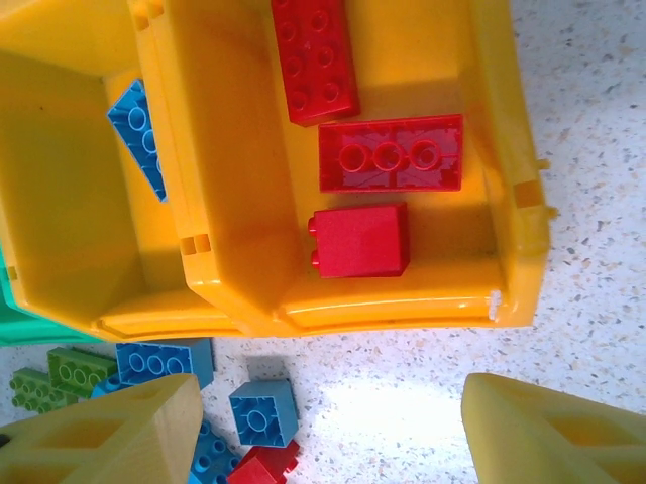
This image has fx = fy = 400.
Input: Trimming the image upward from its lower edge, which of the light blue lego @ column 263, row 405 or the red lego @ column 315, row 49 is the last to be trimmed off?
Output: The red lego
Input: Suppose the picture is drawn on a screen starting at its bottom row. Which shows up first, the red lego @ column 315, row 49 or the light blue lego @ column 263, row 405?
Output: The light blue lego
